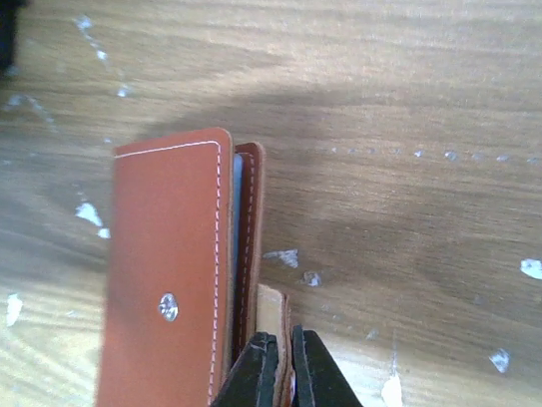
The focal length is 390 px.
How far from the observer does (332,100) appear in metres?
0.144

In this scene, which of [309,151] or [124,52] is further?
[124,52]

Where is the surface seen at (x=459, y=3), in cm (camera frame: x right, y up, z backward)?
(6.5, 6.9, -13.4)

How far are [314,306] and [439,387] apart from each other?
0.161ft

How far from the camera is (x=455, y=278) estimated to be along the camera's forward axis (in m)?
0.127

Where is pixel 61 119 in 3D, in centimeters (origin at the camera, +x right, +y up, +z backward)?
(-9.5, 3.8, -18.1)

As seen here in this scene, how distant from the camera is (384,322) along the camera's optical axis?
0.132 m

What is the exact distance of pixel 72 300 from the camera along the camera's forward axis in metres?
0.171

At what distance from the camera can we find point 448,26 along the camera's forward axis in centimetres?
13.5

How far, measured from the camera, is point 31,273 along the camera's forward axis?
0.179 m

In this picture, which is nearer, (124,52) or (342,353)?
(342,353)

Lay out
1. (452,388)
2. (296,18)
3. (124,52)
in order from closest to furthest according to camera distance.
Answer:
(452,388) < (296,18) < (124,52)

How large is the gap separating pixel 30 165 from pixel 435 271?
18.1 cm

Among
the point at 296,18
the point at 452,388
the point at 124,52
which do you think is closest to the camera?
the point at 452,388

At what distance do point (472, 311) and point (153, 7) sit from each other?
0.174m

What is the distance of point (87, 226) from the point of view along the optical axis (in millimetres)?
172

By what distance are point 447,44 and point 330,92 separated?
4.3 cm

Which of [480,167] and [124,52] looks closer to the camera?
[480,167]

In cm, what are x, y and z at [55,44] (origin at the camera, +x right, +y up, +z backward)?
(-10.0, 7.4, -18.5)

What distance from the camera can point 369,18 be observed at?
5.63 inches

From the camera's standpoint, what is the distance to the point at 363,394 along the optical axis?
132mm

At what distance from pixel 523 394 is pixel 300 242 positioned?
87 millimetres

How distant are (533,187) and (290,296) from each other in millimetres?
89
